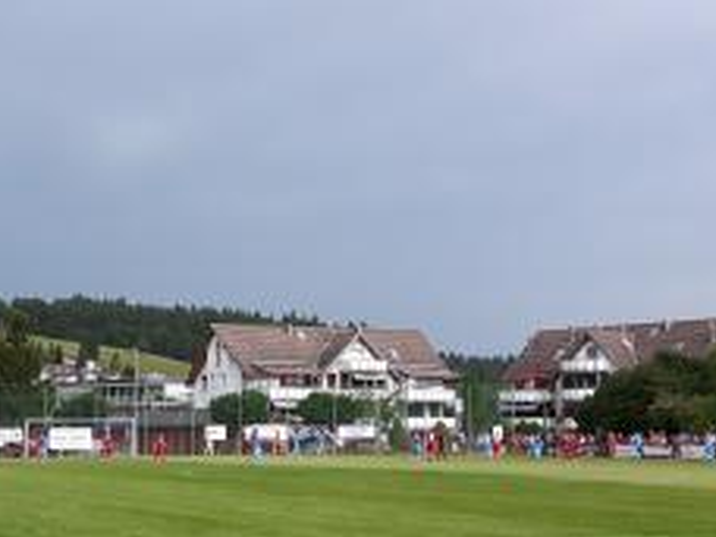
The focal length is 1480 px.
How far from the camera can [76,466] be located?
64585 millimetres

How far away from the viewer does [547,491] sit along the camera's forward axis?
39967 millimetres

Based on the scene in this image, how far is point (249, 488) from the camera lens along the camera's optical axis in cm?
4091

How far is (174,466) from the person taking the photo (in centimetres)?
6461

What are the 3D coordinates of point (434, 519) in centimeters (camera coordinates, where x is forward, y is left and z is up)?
(2830, -143, -477)

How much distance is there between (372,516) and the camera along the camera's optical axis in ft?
94.8

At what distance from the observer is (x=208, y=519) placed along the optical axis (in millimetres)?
27610

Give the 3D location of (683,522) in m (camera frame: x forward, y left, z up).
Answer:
(27.76, -5.87, -4.65)

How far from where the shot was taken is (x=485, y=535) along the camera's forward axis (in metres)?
24.3

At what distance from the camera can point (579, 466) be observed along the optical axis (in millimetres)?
65880

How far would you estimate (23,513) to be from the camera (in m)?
29.0

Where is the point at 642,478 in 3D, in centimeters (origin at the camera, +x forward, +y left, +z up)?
(4996, -925, -694)
